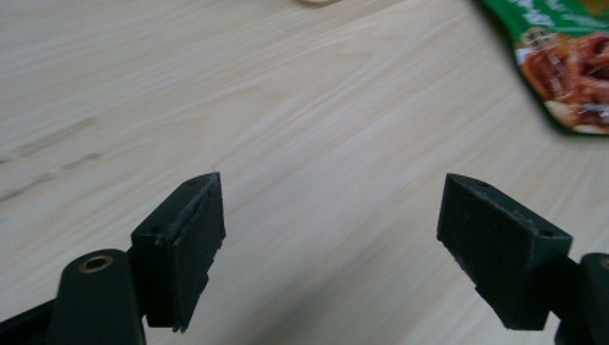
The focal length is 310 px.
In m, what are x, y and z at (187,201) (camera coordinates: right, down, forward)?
(-0.030, 0.008, 0.080)

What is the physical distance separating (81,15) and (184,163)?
0.17 metres

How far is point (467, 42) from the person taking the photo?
0.821ft

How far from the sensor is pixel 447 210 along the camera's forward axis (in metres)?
0.10

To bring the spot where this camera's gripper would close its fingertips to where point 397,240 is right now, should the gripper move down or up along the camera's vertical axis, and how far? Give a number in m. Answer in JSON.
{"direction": "down", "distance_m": 0.028}

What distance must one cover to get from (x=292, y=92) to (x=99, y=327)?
178 millimetres

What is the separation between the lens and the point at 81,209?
153 mm

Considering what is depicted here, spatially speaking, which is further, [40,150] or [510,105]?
[510,105]

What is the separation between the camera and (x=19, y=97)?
0.19 m

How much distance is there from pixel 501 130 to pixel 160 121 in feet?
0.71

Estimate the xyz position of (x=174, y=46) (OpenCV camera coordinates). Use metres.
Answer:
(-0.092, -0.090, 0.223)

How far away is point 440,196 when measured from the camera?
0.564 ft

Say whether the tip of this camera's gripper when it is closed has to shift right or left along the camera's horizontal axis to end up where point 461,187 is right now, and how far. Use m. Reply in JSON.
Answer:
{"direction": "right", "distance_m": 0.035}

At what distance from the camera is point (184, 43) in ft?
0.74

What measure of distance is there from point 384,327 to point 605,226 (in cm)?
14.0

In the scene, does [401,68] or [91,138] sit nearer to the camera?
[91,138]

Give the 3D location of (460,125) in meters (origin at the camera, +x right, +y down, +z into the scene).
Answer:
(0.102, -0.030, 0.201)

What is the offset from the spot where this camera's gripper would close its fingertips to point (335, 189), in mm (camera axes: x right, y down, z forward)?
(7, 3, 57)

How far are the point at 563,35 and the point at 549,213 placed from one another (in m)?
0.16

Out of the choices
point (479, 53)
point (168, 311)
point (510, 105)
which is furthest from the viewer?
point (479, 53)

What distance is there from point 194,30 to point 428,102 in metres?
0.18

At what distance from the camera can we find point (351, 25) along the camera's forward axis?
252 millimetres

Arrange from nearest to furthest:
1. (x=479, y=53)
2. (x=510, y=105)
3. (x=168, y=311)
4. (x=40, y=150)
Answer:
(x=168, y=311)
(x=40, y=150)
(x=510, y=105)
(x=479, y=53)

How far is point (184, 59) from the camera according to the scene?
216 mm

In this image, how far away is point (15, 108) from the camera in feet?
0.60

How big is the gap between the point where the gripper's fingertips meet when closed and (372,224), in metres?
0.06

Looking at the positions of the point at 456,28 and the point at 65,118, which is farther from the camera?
the point at 456,28
